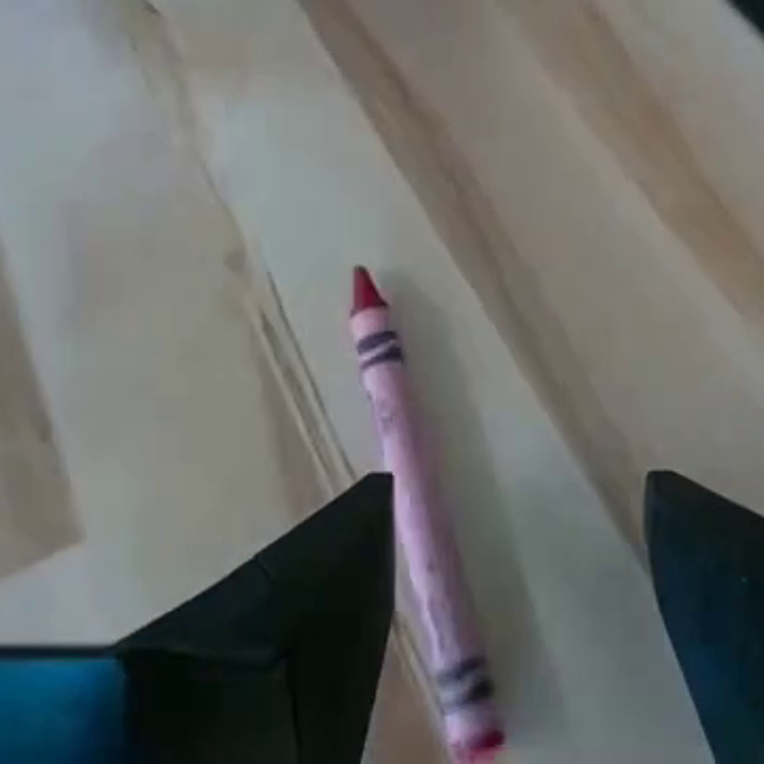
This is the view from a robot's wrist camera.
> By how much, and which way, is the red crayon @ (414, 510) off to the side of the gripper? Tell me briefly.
Best guess: 0.8 in left.
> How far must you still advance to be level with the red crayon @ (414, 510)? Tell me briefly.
Something like 0.5 in.
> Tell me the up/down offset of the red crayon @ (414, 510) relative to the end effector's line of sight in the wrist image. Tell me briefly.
Looks like 0.3 in down.
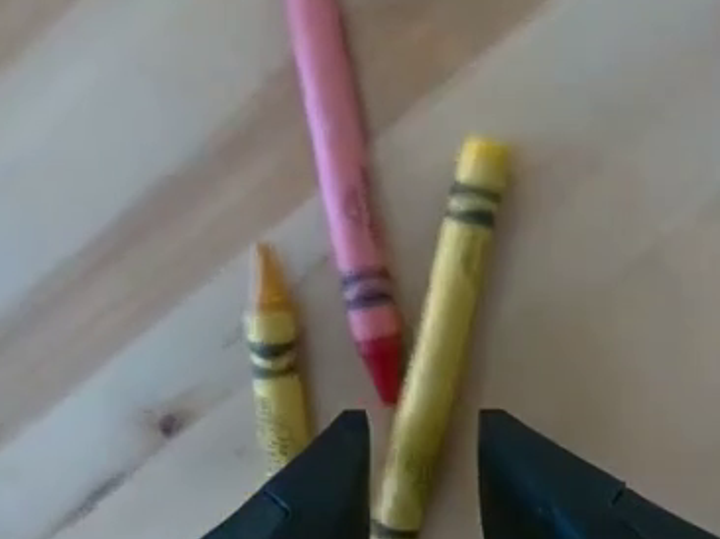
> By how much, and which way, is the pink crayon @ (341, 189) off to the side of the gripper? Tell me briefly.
Best guess: 0.6 in left.
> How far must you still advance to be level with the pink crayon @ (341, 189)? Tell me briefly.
Something like 0.6 in.
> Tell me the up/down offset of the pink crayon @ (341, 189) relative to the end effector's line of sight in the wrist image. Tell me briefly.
Looks like 1.6 in up.
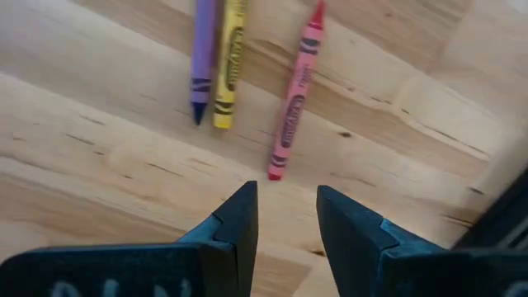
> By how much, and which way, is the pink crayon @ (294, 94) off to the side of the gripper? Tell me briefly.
Best guess: 0.1 in right.
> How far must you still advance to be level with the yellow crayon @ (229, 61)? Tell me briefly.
Something like 1.4 in.
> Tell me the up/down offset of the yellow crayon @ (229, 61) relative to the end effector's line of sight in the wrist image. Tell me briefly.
Looks like 2.0 in up.
